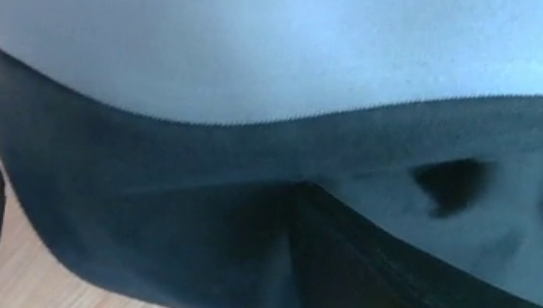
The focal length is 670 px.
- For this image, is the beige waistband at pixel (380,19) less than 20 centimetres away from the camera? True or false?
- true
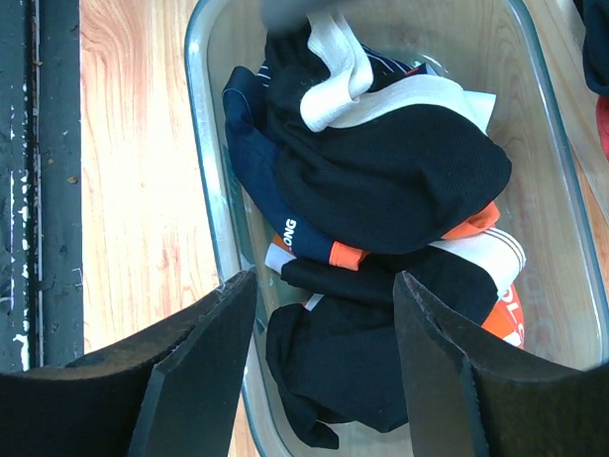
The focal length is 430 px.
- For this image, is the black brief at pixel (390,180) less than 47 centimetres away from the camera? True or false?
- true
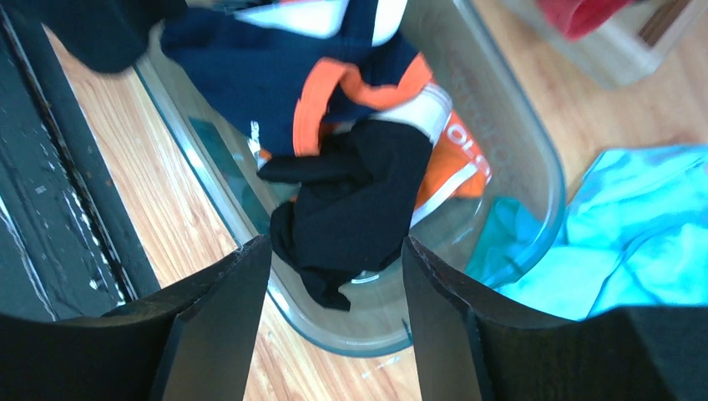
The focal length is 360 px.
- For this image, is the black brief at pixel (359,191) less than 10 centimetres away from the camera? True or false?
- false
